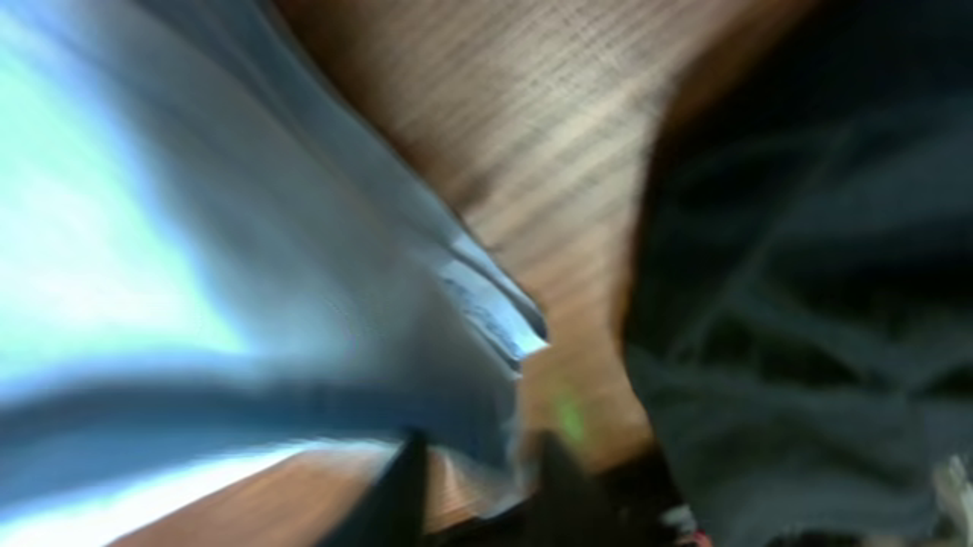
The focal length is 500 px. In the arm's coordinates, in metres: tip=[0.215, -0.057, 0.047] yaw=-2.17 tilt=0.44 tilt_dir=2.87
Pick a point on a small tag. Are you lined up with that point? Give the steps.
Small tag: at (484, 304)
Spot straight below the gripper: (453, 255)
Offset right in the image ~ 0.008 m
Offset up in the image ~ -0.021 m
Image right, in the arm's axes = (cos(yaw), sin(yaw)) = (cos(-2.17), sin(-2.17)) = (-0.564, -0.826)
Image up, in the arm's axes = (-sin(yaw), cos(yaw)) = (0.826, -0.564)
Move = offset right * image right + offset up * image up = 0.008 * (-0.564, -0.826) + (-0.021) * (0.826, -0.564) = (-0.022, 0.005) m
New position = tip + move = (0.215, -0.057) + (-0.022, 0.005) = (0.193, -0.052) m
Length of the move = sqrt((-0.022)**2 + 0.005**2) = 0.023 m
Lined up (within 0.02 m)? 0.023 >= 0.02, so no
